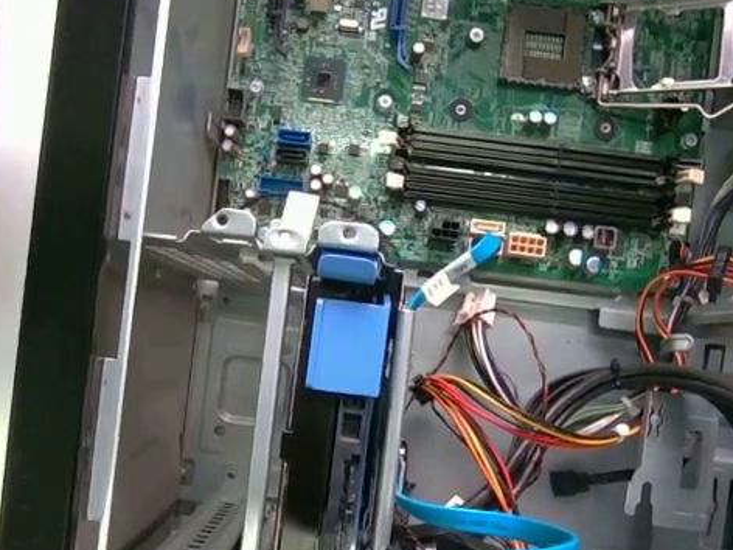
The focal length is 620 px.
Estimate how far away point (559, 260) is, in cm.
31.5
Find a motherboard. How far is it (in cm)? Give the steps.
Location: (415, 95)
Endpoints: (228, 91), (700, 131)
Size in pixels = √((700 − 228)² + (131 − 91)²) = 474 px
Physical size ≈ 24.3 cm
Distance = focal length × physical size / size in pixels = 620 × 24.3 / 474 = 31.8 cm
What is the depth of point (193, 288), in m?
0.312
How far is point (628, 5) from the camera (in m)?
0.308
